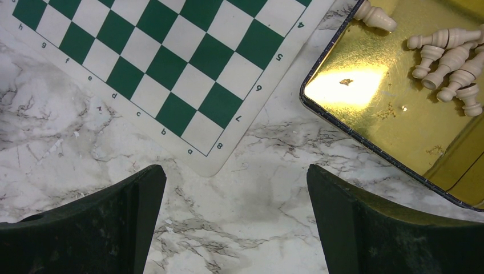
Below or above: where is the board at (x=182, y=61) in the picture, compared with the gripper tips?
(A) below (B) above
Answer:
(B) above
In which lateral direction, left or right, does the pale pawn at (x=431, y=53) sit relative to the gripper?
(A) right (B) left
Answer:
(A) right
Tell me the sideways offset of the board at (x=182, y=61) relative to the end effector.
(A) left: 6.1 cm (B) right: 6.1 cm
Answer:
(A) left: 6.1 cm
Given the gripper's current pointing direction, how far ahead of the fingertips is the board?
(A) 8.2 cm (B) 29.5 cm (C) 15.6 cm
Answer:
(C) 15.6 cm
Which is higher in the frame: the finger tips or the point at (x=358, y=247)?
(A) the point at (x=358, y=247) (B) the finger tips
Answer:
(B) the finger tips
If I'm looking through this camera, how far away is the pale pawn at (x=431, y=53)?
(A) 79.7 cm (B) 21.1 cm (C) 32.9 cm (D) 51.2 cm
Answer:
(B) 21.1 cm
